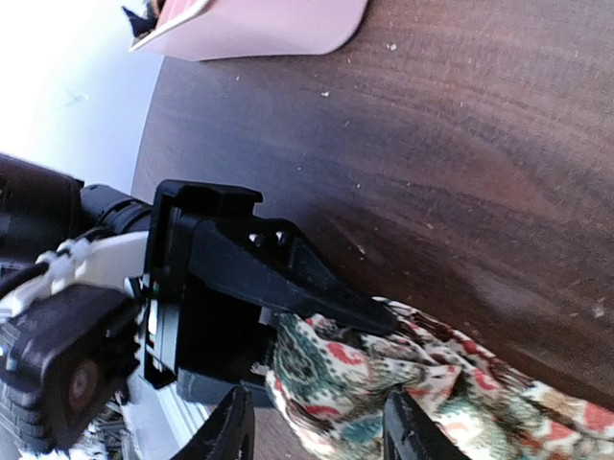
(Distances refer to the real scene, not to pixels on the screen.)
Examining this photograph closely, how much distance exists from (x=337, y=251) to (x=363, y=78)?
0.088 m

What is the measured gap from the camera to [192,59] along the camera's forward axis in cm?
33.0

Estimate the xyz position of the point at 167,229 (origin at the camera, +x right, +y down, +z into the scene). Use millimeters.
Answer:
(-58, 1, 122)

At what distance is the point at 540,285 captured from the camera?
0.088 meters

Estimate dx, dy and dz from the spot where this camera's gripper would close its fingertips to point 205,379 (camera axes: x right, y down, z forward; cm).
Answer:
(-4.5, 0.7, 2.5)

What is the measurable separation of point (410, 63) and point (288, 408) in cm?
14.9

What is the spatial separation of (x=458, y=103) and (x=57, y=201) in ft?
0.613

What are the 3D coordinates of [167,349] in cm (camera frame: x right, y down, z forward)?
(-6.0, 5.1, 12.0)

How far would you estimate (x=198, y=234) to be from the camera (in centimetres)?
11.2

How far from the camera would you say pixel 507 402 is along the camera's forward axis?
0.084m

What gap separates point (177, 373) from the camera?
120mm

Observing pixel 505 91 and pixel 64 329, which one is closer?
pixel 64 329

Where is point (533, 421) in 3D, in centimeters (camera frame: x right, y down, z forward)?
(7.2, 6.3, 7.6)

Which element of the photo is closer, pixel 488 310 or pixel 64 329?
pixel 64 329

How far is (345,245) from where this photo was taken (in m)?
0.154

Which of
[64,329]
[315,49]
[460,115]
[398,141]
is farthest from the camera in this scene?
[315,49]

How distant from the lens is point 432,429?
0.063 m

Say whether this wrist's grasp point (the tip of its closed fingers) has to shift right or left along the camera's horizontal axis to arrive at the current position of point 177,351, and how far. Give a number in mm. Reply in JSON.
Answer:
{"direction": "left", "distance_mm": 57}

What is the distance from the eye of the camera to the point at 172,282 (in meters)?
0.117

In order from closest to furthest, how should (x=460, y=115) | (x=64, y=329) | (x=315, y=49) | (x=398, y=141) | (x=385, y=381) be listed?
(x=64, y=329), (x=385, y=381), (x=460, y=115), (x=398, y=141), (x=315, y=49)

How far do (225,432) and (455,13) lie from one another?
173mm

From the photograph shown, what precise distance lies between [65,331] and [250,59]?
244 mm

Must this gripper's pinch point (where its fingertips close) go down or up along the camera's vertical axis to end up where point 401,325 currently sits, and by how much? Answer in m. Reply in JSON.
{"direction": "up", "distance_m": 0.018}

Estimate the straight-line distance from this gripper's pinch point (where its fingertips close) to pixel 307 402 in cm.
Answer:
0.5

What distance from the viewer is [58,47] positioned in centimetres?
40.9

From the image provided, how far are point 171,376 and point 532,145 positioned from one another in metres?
0.182

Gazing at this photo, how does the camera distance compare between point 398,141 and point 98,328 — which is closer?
point 98,328
